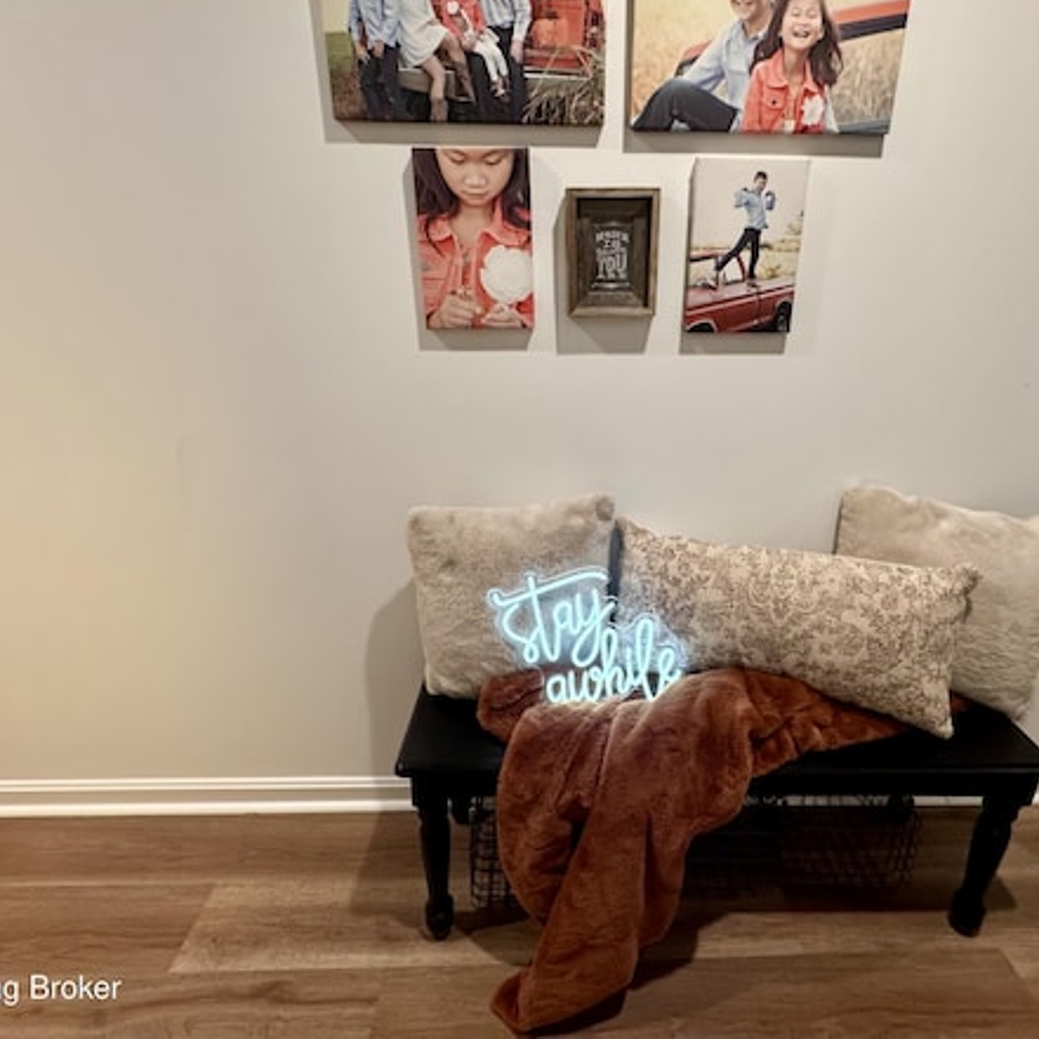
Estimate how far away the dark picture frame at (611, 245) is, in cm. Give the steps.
Endpoints: (611, 187), (611, 316)
Physical span ≈ 25.7 cm
Span in the image = 316 - 187 = 129 px
Focal length ≈ 660 px
Depth = focal length · physical span / span in the image = 660 · 25.7 / 129 = 131.5 cm
